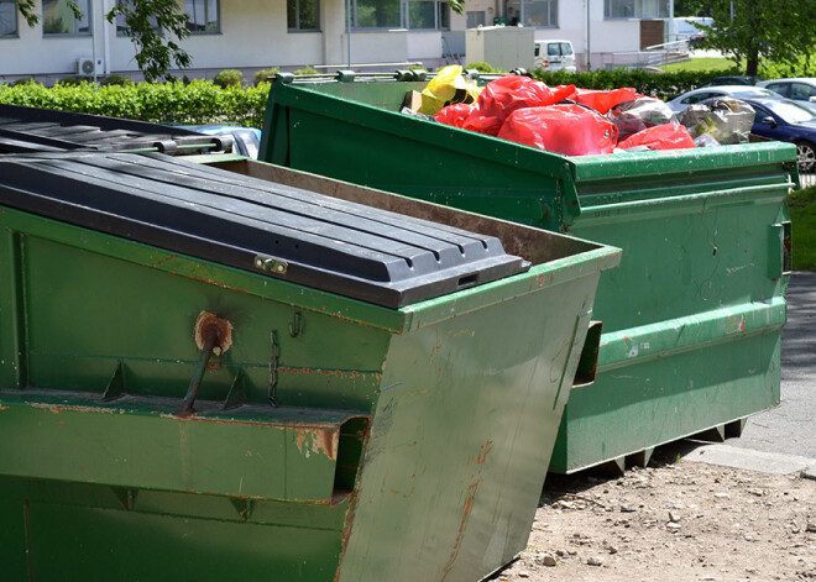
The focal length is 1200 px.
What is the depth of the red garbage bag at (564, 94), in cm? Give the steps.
Edge pixels: (553, 98), (576, 87)
Physical span ≈ 12.7 cm
Span in pixels = √((576 - 553)² + (98 - 87)²) = 25 px
Distance from the camera = focal length × physical span / span in pixels = 1200 × 12.7 / 25 = 609.6 cm
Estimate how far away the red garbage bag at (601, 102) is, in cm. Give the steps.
Edge pixels: (572, 98), (637, 96)
Physical span ≈ 32.9 cm
Span in pixels = √((637 - 572)² + (98 - 96)²) = 65 px
Distance from the camera = focal length × physical span / span in pixels = 1200 × 32.9 / 65 = 607.4 cm
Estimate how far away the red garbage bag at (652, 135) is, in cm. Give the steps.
Edge pixels: (617, 143), (693, 139)
Physical span ≈ 35.1 cm
Span in pixels = √((693 - 617)² + (143 - 139)²) = 76 px
Distance from the camera = focal length × physical span / span in pixels = 1200 × 35.1 / 76 = 554.2 cm
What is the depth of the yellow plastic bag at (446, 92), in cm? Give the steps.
Edge pixels: (419, 109), (481, 89)
Physical span ≈ 33.7 cm
Span in pixels = √((481 - 419)² + (109 - 89)²) = 65 px
Distance from the camera = focal length × physical span / span in pixels = 1200 × 33.7 / 65 = 622.2 cm
